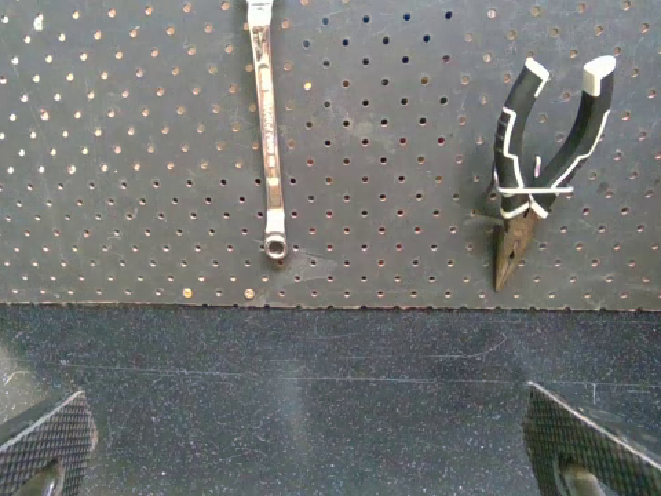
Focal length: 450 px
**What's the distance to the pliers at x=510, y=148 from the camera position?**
28.4 centimetres.

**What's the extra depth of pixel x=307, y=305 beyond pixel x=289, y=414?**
8.8 centimetres.

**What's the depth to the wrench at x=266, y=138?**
30.9 centimetres.

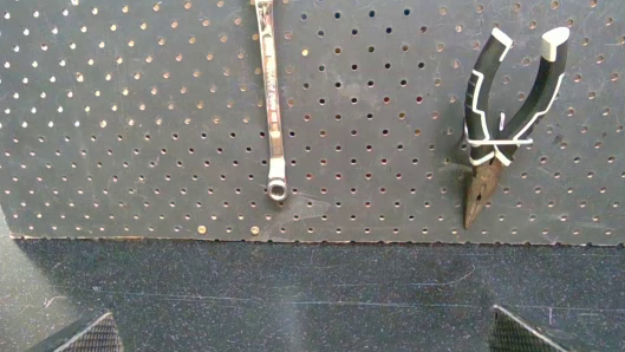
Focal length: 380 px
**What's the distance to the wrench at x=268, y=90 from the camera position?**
31.2 centimetres.

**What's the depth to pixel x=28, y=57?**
32.0 centimetres.

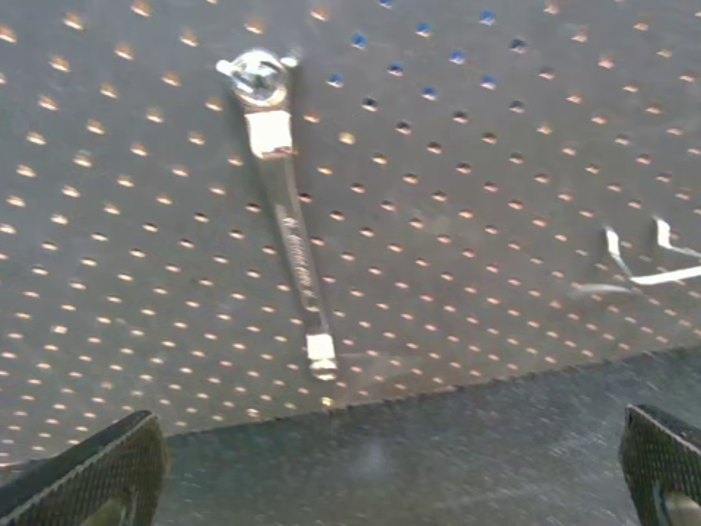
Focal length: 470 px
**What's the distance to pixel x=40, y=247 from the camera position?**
24.4 centimetres.

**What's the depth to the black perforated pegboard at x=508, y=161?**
22.4 centimetres.

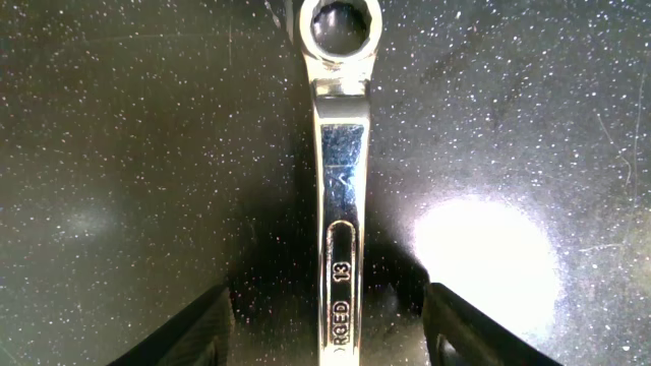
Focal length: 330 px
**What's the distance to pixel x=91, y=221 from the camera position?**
10.2 centimetres.

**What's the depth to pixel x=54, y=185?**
10.1 centimetres.

